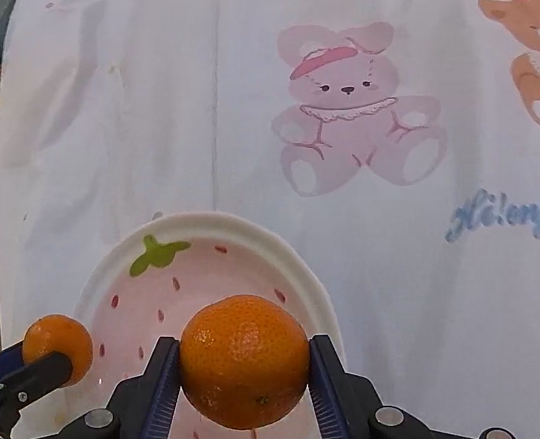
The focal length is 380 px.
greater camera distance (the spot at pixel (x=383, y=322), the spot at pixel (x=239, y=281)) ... spot at pixel (x=239, y=281)
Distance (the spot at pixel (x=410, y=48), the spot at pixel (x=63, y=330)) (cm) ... 28.3
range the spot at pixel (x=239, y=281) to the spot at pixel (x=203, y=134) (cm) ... 11.7
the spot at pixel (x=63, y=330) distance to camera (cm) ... 18.1
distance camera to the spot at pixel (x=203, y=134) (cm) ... 27.6
